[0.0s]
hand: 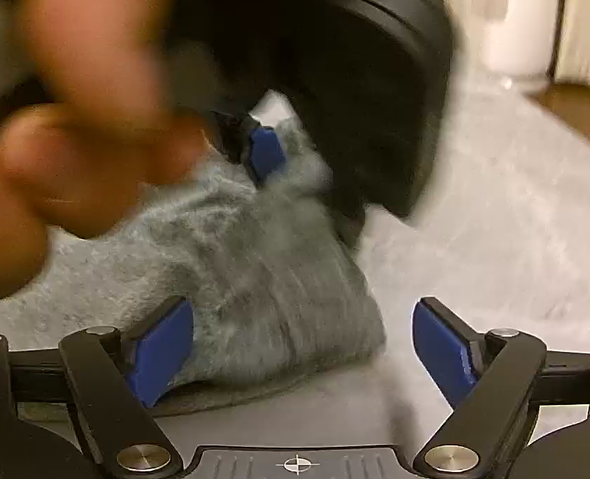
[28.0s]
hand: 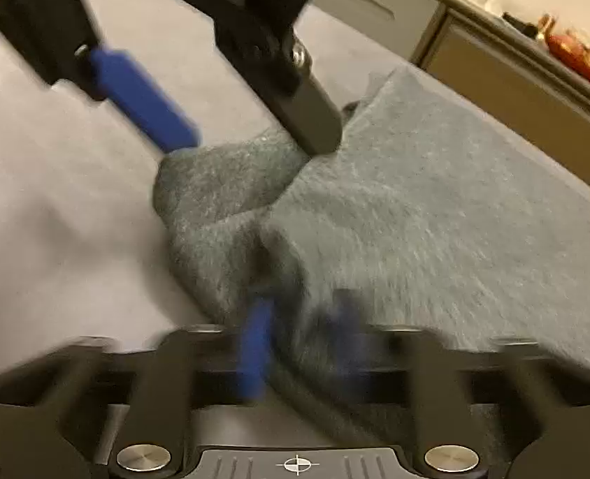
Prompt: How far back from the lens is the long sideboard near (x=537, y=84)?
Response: 117.4 centimeters

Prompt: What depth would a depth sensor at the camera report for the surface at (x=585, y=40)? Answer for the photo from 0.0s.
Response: 142.4 centimeters

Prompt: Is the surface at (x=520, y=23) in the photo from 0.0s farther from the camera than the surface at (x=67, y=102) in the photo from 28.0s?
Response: Yes

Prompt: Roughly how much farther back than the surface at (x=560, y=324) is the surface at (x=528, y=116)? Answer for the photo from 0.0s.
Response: 18.4 centimeters

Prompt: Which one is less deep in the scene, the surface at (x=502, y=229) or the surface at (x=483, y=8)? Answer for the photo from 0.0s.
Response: The surface at (x=502, y=229)

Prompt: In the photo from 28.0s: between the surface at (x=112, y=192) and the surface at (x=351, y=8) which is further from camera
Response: The surface at (x=351, y=8)

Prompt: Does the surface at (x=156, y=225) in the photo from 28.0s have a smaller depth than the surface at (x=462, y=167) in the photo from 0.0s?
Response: Yes

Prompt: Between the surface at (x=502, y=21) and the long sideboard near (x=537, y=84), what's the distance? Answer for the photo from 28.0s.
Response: 26.6 centimeters

